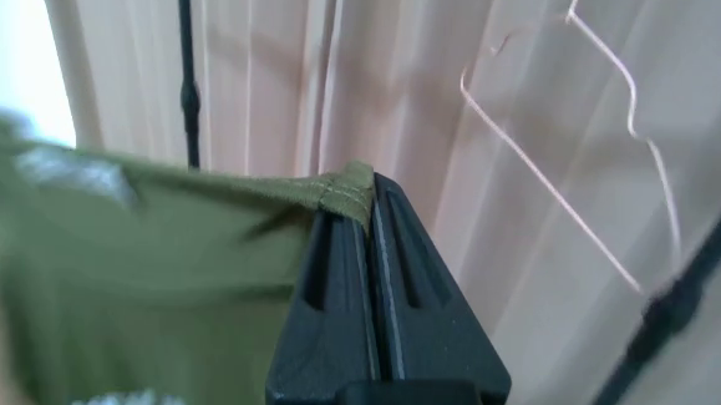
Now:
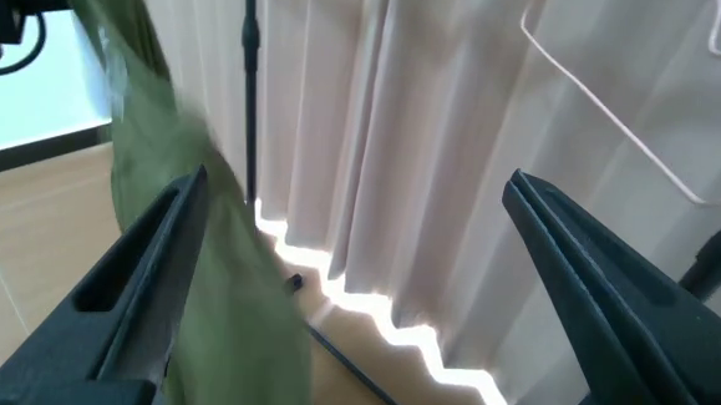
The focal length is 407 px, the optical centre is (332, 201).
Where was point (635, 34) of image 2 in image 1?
[561, 88]
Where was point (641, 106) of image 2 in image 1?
[573, 154]
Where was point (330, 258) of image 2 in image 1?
hidden
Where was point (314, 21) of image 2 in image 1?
[255, 75]
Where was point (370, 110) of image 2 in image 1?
[317, 161]
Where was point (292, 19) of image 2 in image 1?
[233, 72]
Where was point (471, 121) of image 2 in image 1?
[417, 171]
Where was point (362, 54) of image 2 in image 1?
[306, 106]
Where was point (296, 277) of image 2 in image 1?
hidden
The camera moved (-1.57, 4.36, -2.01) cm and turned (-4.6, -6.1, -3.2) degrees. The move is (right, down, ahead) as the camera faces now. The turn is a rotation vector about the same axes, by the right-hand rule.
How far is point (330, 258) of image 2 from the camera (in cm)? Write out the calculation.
Same point in image 1: hidden, so can't triangulate
Depth ≈ 123.6 cm
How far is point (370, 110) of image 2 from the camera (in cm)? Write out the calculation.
Same point in image 1: (317, 161)
Lens distortion: small
Without the rotation = (317, 161) rotated by (4.6, 6.1, 3.2) degrees = (364, 128)
Disparity in y = 128 - 110 = 18 px
Pixels from centre = 128 - 201 = -73 px
Depth = (focal length × move down - pixels from centre × move ahead) / disparity = (407 × 4.36 - (-73) × (-2.01)) / 18 = (1774.52 - 146.73) / 18 = 1627.79 / 18 = 90.4 cm
